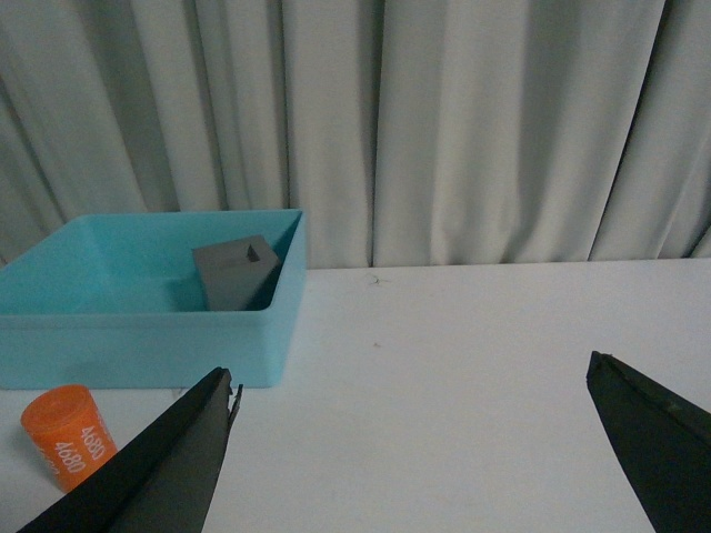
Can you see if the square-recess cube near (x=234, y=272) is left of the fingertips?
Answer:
Yep
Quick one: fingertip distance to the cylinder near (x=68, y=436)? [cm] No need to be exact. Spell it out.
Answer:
Thirty-three centimetres
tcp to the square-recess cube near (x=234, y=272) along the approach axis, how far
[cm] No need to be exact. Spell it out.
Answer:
Thirty-five centimetres
